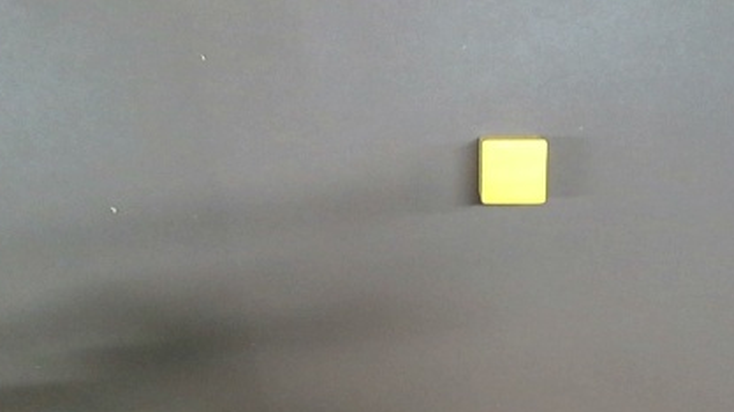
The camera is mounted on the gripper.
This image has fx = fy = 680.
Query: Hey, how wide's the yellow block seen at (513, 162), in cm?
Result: 5.2 cm
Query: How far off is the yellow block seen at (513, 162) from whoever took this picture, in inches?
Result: Roughly 20.9 in from the viewpoint.
